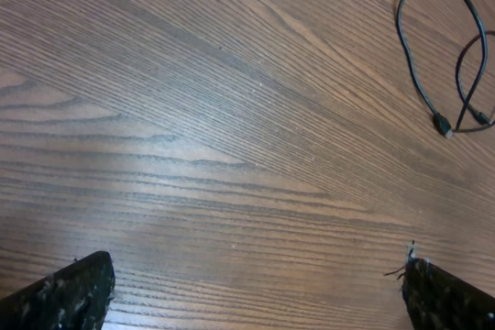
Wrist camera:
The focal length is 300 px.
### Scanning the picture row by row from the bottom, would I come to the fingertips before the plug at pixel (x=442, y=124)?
yes

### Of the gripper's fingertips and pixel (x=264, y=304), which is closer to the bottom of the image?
pixel (x=264, y=304)

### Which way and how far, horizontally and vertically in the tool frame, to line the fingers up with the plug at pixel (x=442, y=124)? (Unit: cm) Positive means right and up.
[+25, -6]

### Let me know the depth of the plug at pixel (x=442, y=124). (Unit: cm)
42

